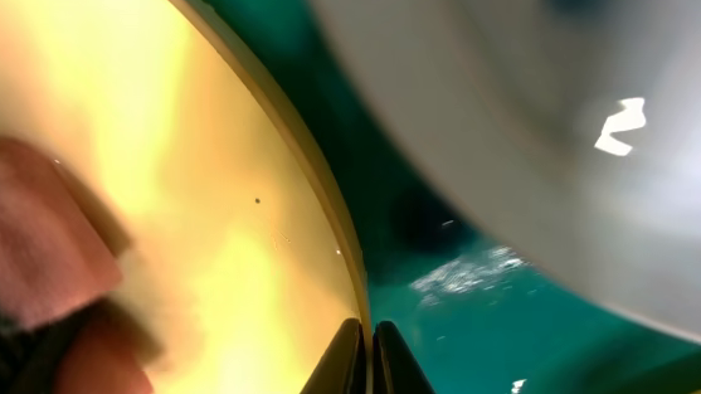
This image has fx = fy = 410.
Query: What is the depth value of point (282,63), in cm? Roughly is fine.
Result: around 9 cm
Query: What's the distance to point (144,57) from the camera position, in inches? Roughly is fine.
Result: around 4 in
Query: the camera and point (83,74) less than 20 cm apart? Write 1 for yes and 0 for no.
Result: 1
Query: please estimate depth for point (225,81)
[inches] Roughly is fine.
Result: around 4 in
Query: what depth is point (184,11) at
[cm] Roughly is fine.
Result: around 9 cm
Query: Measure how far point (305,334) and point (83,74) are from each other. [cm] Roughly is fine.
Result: around 9 cm
